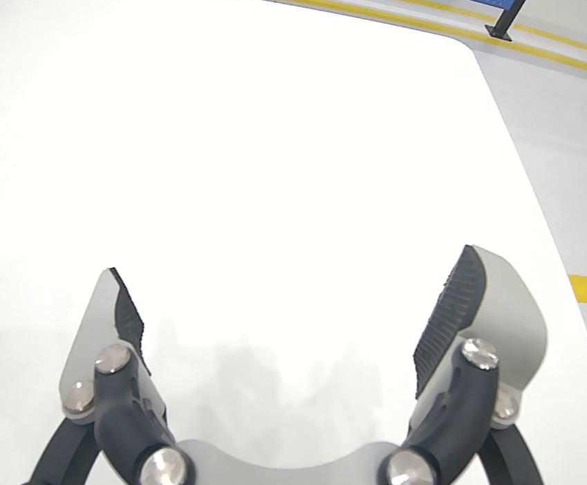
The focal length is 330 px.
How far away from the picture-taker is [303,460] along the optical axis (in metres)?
0.170

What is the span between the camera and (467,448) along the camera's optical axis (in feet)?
0.213

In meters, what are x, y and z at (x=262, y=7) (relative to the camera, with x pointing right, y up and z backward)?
(-0.039, 0.282, -0.391)

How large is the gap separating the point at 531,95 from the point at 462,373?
6.957ft

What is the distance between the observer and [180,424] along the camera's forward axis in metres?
0.170

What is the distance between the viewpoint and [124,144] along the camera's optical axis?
25.8 centimetres

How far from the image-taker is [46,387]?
0.170 m

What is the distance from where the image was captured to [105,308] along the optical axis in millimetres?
98

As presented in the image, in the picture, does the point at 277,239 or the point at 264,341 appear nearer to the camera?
the point at 264,341

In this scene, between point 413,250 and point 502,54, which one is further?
point 502,54

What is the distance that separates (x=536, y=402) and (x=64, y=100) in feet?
1.317

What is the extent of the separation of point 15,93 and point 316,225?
10.68 inches

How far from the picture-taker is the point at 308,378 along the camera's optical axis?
19.0 cm

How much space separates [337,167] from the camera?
10.92 inches

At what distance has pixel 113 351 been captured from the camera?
0.085 meters

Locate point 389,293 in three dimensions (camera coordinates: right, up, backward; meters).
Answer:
(0.062, -0.034, -0.223)

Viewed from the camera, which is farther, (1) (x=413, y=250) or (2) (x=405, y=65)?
(2) (x=405, y=65)

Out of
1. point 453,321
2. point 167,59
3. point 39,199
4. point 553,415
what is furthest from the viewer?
point 167,59

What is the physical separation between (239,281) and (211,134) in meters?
0.133

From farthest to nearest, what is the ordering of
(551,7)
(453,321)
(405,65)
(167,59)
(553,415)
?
1. (551,7)
2. (405,65)
3. (167,59)
4. (553,415)
5. (453,321)

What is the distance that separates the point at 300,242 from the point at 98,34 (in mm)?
301

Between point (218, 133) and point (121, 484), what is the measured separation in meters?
0.233

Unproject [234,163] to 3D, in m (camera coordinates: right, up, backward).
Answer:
(-0.048, 0.061, -0.263)
